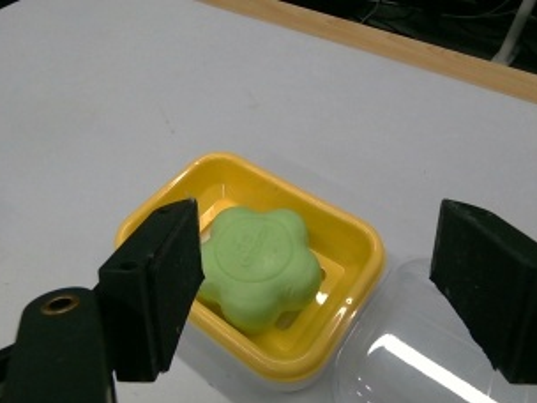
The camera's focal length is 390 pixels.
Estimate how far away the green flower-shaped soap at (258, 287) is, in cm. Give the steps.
Real span ≈ 5.7 cm
Edges: (257, 331), (262, 215)
Span in the image = √((262 - 257)² + (331 - 215)²) = 116 px
Distance from the camera = focal length × real span / span in the image = 390 × 5.7 / 116 = 19.2 cm
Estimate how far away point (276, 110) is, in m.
0.32
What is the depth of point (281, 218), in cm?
19.8
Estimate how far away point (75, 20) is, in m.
0.43
